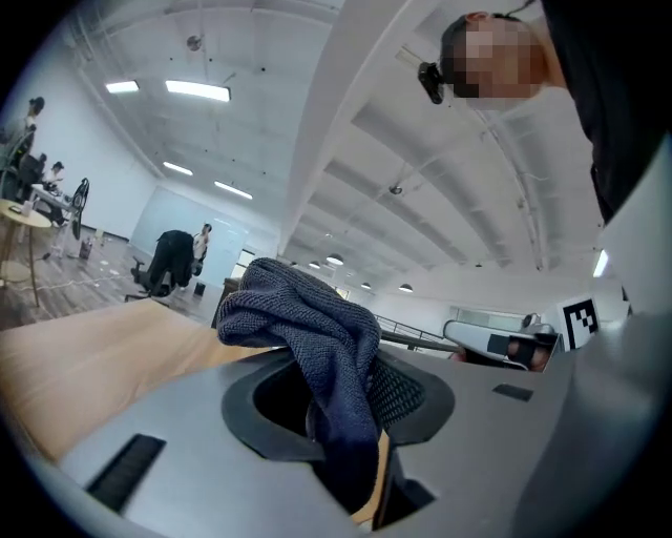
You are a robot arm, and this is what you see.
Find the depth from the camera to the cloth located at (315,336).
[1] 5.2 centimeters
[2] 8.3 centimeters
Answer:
[2] 8.3 centimeters
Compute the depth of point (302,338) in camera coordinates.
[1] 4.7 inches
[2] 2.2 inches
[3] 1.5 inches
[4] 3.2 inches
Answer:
[4] 3.2 inches
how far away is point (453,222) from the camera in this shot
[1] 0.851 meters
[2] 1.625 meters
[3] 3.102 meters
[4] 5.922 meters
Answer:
[3] 3.102 meters
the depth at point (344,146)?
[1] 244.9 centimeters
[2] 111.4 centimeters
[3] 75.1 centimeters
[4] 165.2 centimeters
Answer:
[1] 244.9 centimeters
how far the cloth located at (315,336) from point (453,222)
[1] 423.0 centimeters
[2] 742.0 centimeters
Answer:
[1] 423.0 centimeters
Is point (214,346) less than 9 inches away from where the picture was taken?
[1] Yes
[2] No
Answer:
[2] No
